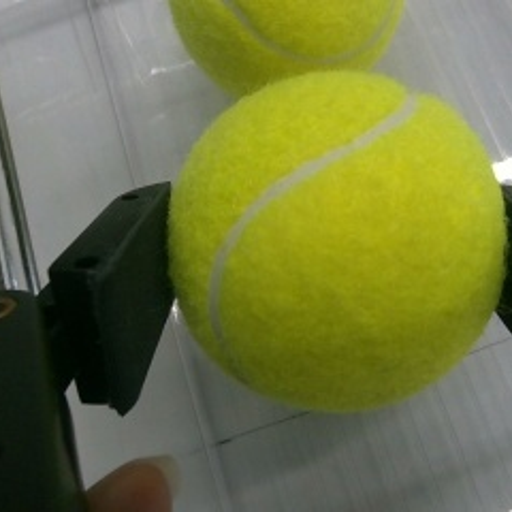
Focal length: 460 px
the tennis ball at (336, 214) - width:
6.5 cm
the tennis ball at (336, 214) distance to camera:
7.6 cm
